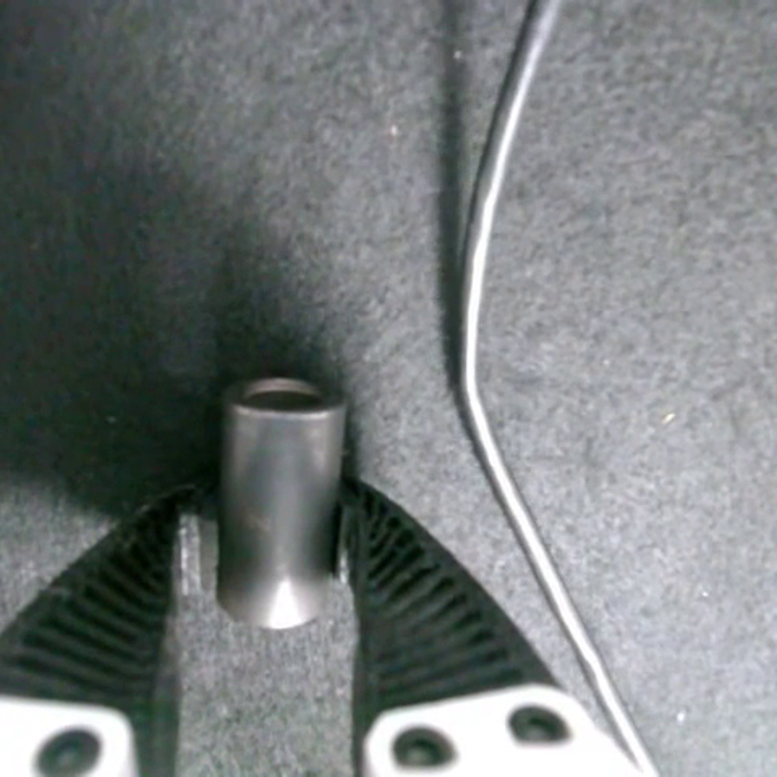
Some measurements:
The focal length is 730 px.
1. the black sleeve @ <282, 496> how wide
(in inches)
0.7
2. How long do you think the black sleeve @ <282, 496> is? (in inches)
1.5
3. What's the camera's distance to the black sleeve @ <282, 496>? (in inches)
4.2
